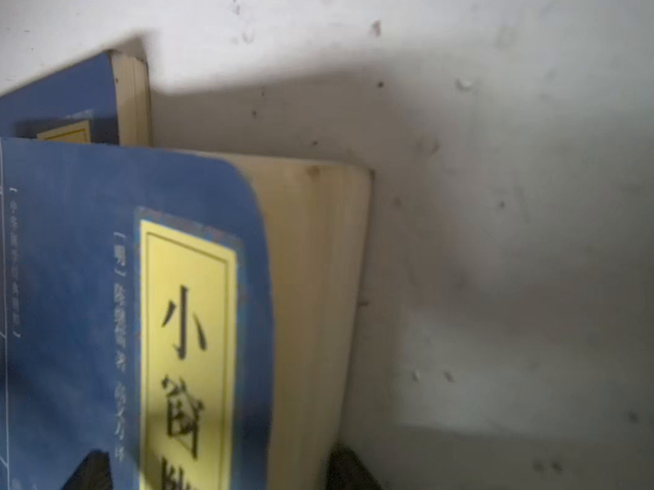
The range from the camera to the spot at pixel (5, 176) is 11.4 cm.
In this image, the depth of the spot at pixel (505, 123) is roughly 8.1 cm.
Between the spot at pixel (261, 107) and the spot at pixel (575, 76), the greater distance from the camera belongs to the spot at pixel (261, 107).
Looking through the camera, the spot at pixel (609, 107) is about 7.6 cm away.
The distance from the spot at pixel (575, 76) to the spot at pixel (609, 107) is 0.7 cm.
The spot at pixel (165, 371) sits 8.5 cm from the camera.
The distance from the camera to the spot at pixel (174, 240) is 7.9 cm.
